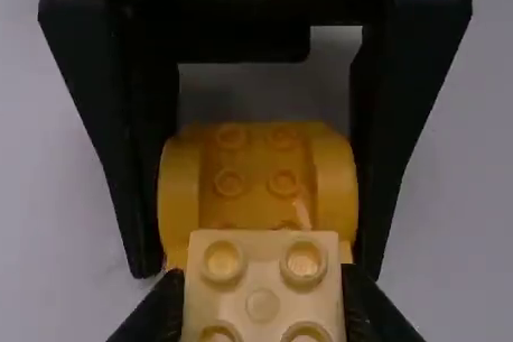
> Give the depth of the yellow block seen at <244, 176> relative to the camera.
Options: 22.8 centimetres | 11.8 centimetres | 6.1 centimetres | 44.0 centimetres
11.8 centimetres
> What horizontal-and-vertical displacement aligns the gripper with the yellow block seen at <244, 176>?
Left 0.5 centimetres / up 1.0 centimetres
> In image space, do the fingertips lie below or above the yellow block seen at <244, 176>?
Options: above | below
below
